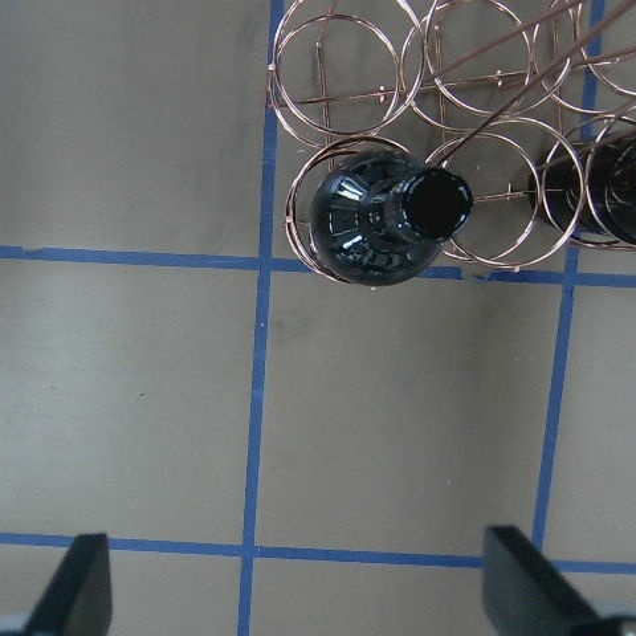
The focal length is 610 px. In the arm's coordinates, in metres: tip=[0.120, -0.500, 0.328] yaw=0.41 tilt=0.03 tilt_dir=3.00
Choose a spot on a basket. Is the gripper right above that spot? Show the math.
Basket: at (350, 65)
Going straight down, the gripper lands at: (273, 359)
Error right in the image ≈ 0.061 m
Error up in the image ≈ 0.221 m
Image right, in the arm's axes = (cos(yaw), sin(yaw)) = (cos(0.41), sin(0.41)) = (0.917, 0.399)
Image up, in the arm's axes = (-sin(yaw), cos(yaw)) = (-0.399, 0.917)
Move = error right · image right + error up · image up = 0.061 · (0.917, 0.399) + 0.221 · (-0.399, 0.917) = (-0.032, 0.227) m
New position = tip + move = (0.120, -0.500) + (-0.032, 0.227) = (0.088, -0.273) m
Length of the move = √((-0.032)² + 0.227²) = 0.229 m
Lined up (within 0.02 m)? 0.229 ≥ 0.02, so no
